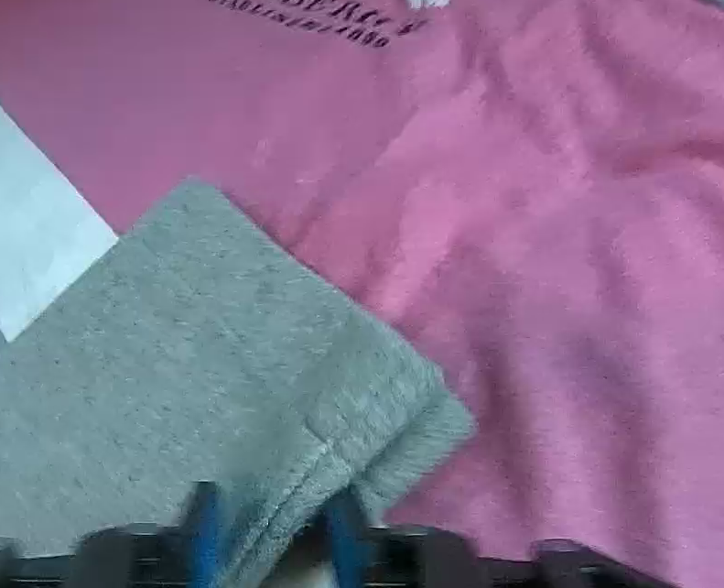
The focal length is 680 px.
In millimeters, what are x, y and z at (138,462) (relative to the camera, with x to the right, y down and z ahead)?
(-69, 53, 202)

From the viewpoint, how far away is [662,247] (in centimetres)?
20.1

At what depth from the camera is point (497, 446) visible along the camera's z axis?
17.8 centimetres

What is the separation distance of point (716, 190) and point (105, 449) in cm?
22.0

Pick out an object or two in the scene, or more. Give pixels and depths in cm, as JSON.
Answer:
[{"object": "pants", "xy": [181, 343], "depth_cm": 22.6}, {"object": "pink blanket", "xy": [593, 214], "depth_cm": 21.7}]

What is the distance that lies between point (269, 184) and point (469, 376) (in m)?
0.12

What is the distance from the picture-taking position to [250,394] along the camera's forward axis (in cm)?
20.3

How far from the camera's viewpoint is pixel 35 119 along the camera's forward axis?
371mm

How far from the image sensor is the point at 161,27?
0.38m

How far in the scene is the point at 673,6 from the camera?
26.3cm

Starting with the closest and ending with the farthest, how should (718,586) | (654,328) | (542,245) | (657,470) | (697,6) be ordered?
(718,586) → (657,470) → (654,328) → (542,245) → (697,6)

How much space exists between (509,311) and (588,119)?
0.298 feet

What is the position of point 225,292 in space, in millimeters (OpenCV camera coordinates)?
(-47, -1, 233)

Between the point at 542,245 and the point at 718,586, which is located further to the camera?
the point at 542,245

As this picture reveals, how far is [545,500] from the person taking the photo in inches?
6.54

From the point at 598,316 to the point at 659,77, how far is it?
4.47 inches

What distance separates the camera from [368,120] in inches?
10.72

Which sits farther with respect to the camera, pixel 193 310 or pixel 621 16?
pixel 621 16
